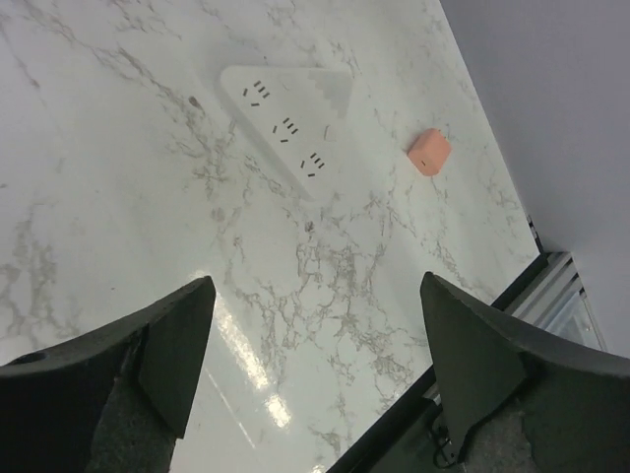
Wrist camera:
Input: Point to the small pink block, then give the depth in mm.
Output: (430, 152), 472 mm
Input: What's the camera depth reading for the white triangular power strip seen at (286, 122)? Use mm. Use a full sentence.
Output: The white triangular power strip seen at (286, 122) has a depth from the camera of 366 mm.
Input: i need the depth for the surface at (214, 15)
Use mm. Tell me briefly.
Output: The surface at (214, 15) sits 375 mm from the camera.
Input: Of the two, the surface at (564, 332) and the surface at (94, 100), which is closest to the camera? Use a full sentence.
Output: Of the two, the surface at (564, 332) and the surface at (94, 100), the one nearest the camera is the surface at (94, 100).
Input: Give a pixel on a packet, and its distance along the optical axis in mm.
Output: I can't see the packet here.
